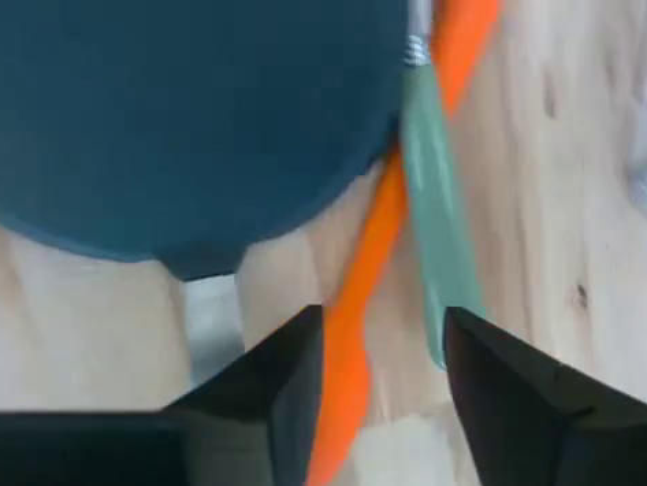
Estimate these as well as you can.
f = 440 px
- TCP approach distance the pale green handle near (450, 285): 32 millimeters
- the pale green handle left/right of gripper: Right
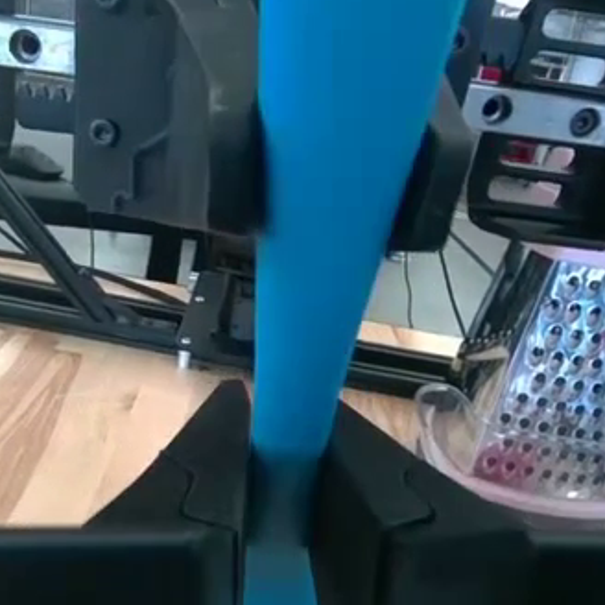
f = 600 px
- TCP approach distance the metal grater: 269 millimeters
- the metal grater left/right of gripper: Right
